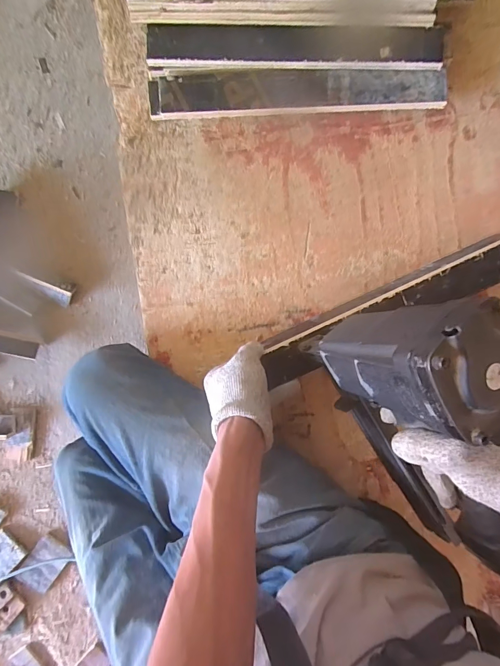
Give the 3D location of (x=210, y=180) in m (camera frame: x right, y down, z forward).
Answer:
(-0.054, -0.207, 0.509)

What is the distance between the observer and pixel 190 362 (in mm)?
526

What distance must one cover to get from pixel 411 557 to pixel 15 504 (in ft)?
4.05

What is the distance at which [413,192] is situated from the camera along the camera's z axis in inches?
20.22

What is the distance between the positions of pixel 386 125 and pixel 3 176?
1094 millimetres

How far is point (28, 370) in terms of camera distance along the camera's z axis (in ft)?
3.76

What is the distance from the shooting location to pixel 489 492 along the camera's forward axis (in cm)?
26.6

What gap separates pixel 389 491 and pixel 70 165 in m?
1.17

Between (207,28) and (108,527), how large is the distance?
0.67m

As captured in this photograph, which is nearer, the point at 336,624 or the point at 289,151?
the point at 336,624

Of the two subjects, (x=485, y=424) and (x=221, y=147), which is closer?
(x=485, y=424)

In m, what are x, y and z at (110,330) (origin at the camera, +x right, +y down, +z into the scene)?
(-0.431, -0.007, 1.156)

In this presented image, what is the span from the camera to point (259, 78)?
0.47 metres

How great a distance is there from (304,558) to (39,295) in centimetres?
104.3

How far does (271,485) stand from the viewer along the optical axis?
0.43m

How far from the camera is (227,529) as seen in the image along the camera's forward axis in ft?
1.05

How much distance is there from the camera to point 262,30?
1.505 feet

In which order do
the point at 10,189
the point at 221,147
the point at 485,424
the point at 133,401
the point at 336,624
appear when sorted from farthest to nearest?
the point at 10,189 > the point at 221,147 > the point at 133,401 > the point at 336,624 > the point at 485,424

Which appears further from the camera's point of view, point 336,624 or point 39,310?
point 39,310

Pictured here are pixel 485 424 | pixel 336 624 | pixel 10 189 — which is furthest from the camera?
pixel 10 189

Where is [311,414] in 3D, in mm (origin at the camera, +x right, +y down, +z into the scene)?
(86, 114, 526)

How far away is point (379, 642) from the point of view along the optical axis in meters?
0.31

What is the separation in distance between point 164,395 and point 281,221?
0.28m
